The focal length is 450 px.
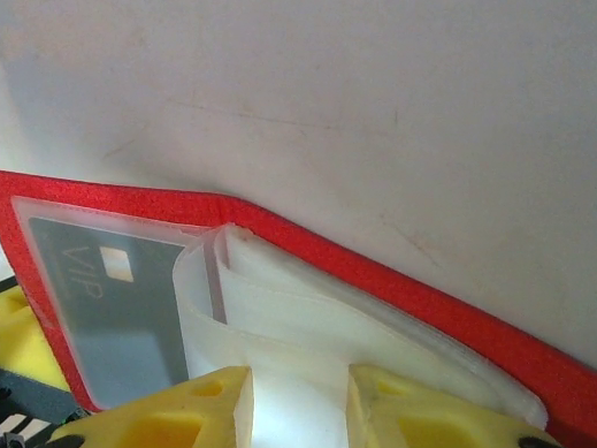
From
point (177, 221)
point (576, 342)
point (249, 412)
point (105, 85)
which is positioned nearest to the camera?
point (576, 342)

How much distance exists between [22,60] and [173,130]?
0.308 ft

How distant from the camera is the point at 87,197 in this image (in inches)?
4.49

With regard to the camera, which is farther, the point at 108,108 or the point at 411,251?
the point at 108,108

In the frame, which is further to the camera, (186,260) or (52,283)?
(52,283)

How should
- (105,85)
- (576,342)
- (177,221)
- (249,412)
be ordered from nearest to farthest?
(576,342)
(249,412)
(177,221)
(105,85)

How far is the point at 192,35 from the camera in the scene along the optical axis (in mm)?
97

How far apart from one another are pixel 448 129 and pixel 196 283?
0.069 meters

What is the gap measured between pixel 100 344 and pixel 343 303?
3.72 inches

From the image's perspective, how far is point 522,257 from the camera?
0.067m

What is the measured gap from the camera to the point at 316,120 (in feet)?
0.273

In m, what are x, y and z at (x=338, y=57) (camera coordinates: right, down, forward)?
(0.007, -0.028, 0.075)

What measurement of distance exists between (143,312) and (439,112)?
3.92 inches

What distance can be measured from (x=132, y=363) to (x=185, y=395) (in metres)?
0.077

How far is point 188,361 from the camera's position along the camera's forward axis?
12.7 centimetres

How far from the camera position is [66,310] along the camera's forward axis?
5.54 inches

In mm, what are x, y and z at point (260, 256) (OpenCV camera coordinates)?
(-9, 7, 101)

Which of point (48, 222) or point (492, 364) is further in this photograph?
point (48, 222)

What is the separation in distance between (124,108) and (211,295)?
2.40 inches

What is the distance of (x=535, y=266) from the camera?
6.6 cm

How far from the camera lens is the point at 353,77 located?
0.074m

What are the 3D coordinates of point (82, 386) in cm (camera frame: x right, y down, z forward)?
(-8.0, 6.0, 16.5)

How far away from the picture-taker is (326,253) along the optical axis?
3.71 inches
